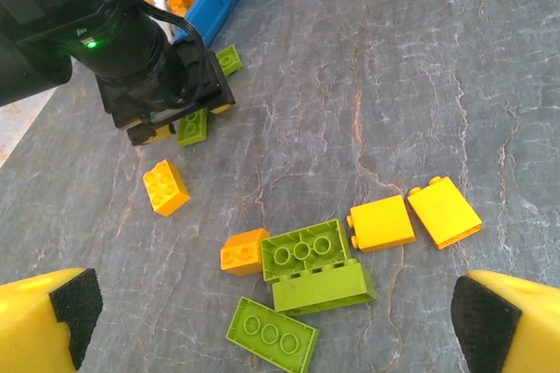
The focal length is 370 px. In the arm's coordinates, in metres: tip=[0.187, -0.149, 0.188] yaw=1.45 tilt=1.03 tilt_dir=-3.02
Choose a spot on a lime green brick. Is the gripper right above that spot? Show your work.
Lime green brick: pixel (277, 338)
Where the gripper would land: (389, 333)
Gap right in the picture ≈ -0.074 m
Gap up in the picture ≈ -0.001 m
Picture right, in the arm's axes = (cos(yaw), sin(yaw)) = (cos(1.45), sin(1.45)) = (0.121, 0.993)
Picture up, in the arm's axes = (-sin(yaw), cos(yaw)) = (-0.993, 0.121)
Move = gap right * picture right + gap up * picture up = -0.074 * (0.121, 0.993) + (-0.001) * (-0.993, 0.121) = (-0.008, -0.074) m
Goal = tip + move = (0.187, -0.149) + (-0.008, -0.074) = (0.179, -0.223) m
Length of the move = sqrt((-0.008)^2 + (-0.074)^2) = 0.074 m
Lined up (within 0.02 m)? 0.074 >= 0.02, so no
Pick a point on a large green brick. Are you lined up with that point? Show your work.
Large green brick: pixel (343, 284)
Where the gripper would land: (389, 333)
Gap right in the picture ≈ -0.019 m
Gap up in the picture ≈ 0.028 m
Picture right, in the arm's axes = (cos(yaw), sin(yaw)) = (cos(1.45), sin(1.45)) = (0.121, 0.993)
Picture up, in the arm's axes = (-sin(yaw), cos(yaw)) = (-0.993, 0.121)
Move = gap right * picture right + gap up * picture up = -0.019 * (0.121, 0.993) + 0.028 * (-0.993, 0.121) = (-0.030, -0.015) m
Goal = tip + move = (0.187, -0.149) + (-0.030, -0.015) = (0.157, -0.164) m
Length of the move = sqrt((-0.030)^2 + (-0.015)^2) = 0.034 m
Lined up (within 0.02 m)? 0.034 >= 0.02, so no
